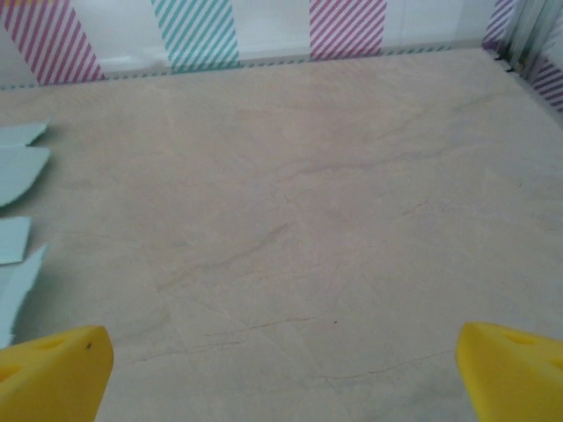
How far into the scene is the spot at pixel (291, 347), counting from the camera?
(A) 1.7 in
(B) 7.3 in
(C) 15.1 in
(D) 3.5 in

(B) 7.3 in

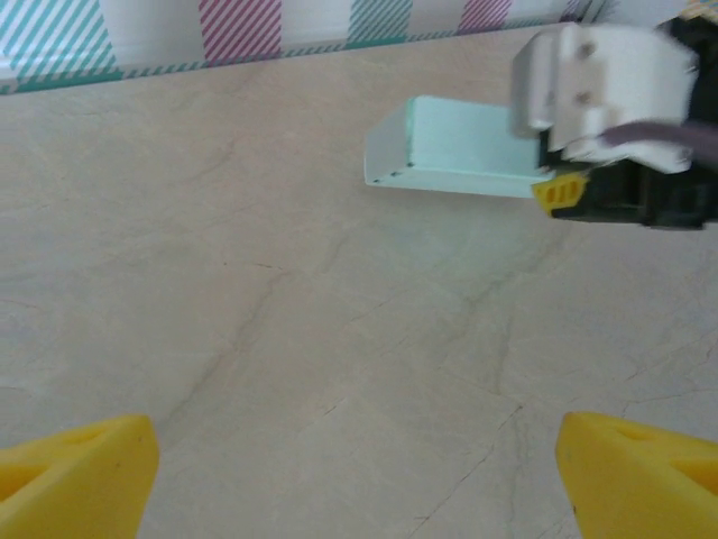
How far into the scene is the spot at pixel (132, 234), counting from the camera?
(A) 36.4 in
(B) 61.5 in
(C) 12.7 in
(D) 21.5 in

(C) 12.7 in

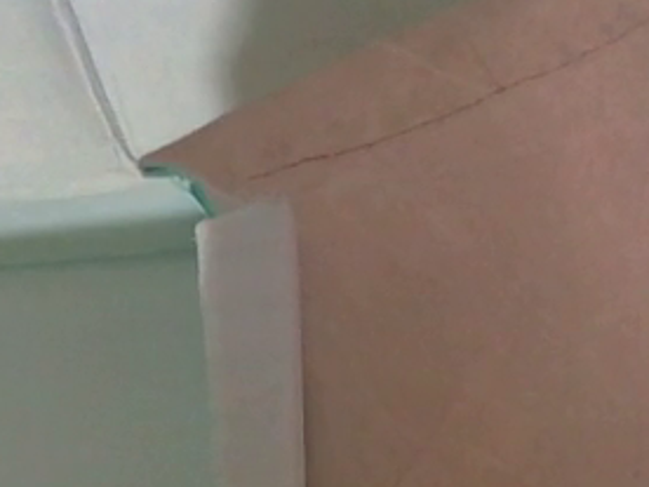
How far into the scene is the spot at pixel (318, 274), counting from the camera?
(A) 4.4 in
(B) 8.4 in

(A) 4.4 in

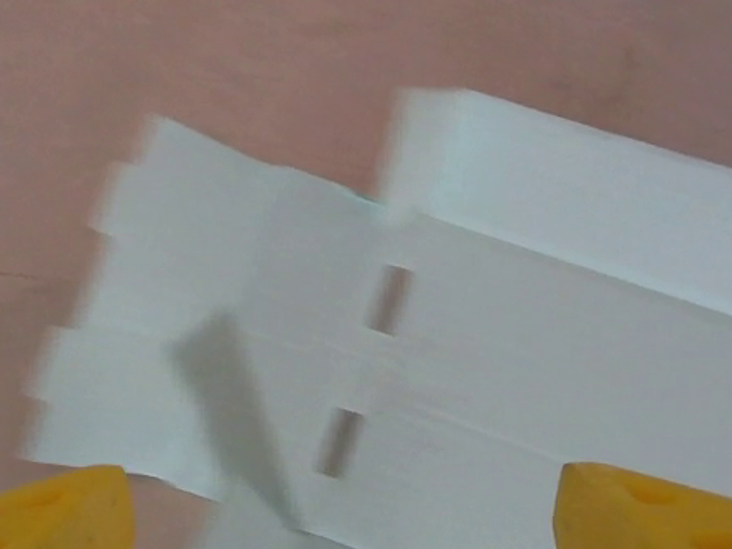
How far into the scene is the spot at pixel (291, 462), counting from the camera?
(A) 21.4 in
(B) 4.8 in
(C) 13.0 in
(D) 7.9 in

(D) 7.9 in

